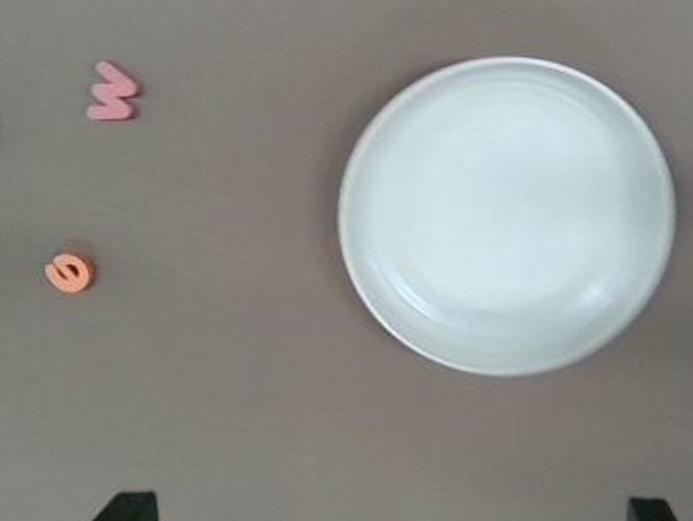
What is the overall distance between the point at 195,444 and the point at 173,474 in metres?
0.031

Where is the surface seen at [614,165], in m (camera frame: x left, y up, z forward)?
(-0.162, 0.058, 0.464)

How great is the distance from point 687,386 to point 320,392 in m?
0.248

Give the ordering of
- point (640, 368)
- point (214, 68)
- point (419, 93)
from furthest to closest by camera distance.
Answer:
point (640, 368), point (214, 68), point (419, 93)

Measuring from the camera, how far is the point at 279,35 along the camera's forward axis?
46.8cm

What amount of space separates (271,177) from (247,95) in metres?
0.052

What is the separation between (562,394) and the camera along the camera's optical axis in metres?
0.527

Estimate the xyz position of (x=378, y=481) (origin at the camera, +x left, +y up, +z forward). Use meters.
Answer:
(-0.023, -0.154, 0.565)

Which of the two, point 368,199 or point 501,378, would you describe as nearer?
point 368,199

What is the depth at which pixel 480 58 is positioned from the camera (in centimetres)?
43.8

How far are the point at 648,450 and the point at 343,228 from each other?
266mm

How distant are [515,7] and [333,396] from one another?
0.916ft

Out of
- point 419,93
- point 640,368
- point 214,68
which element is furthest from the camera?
point 640,368

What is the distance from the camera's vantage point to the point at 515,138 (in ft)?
1.532

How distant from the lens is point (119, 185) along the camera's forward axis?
511 millimetres

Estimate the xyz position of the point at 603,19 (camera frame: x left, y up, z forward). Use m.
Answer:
(-0.150, 0.141, 0.442)

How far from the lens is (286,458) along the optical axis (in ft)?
1.858

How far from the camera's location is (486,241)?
1.612 feet

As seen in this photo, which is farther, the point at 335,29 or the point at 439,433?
the point at 439,433

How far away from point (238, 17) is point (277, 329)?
7.80 inches

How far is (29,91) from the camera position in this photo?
497 mm

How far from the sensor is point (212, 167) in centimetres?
50.0

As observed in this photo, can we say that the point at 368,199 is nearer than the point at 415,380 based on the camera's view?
Yes
